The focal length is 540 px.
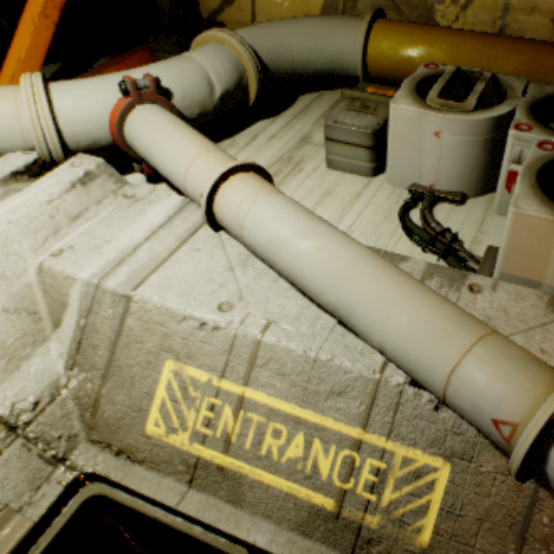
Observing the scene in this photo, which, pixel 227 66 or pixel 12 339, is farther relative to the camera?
pixel 227 66

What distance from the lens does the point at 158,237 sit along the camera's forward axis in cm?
327

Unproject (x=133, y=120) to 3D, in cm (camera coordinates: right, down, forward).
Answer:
(-91, -102, 382)

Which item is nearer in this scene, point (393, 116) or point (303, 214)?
point (303, 214)

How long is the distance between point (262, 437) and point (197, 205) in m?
1.58

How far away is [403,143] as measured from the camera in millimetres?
3734

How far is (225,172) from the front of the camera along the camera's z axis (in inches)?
121

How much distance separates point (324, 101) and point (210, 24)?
189 centimetres

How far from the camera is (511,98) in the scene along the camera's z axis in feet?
11.6

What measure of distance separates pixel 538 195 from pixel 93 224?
2553 mm

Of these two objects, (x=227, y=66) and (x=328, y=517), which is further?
(x=227, y=66)

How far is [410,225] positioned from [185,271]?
1.50m

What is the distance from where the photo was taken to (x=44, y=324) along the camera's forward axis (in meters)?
3.10

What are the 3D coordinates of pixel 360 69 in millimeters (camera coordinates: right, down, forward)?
(750, -1783, 4713)

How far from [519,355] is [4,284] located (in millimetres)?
2638

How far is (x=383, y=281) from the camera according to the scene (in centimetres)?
228

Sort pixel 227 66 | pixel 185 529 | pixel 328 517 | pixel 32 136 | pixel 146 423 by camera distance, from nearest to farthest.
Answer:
pixel 328 517, pixel 185 529, pixel 146 423, pixel 32 136, pixel 227 66

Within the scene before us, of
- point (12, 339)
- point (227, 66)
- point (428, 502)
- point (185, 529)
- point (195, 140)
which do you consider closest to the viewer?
point (428, 502)

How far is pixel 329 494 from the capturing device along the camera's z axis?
235 centimetres

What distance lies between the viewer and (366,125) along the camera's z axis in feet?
12.9

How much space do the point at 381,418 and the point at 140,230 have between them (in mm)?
1844

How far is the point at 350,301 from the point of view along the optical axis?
2.34 meters

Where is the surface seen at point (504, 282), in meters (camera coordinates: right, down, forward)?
(1.21, 0.03, 2.68)
